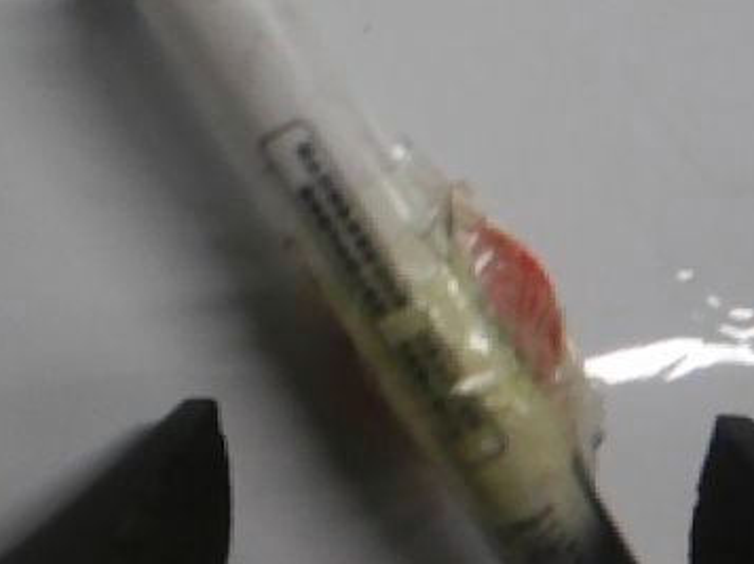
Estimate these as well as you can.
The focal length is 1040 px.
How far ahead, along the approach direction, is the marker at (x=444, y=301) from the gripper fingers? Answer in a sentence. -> Projected onto the approach axis, the distance from the fingertips to the marker at (x=444, y=301) comes to 0.4 inches.
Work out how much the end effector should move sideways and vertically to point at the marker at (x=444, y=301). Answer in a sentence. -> For a straight-on approach to the marker at (x=444, y=301), shift the end effector 0.1 inches left and 0.7 inches up.
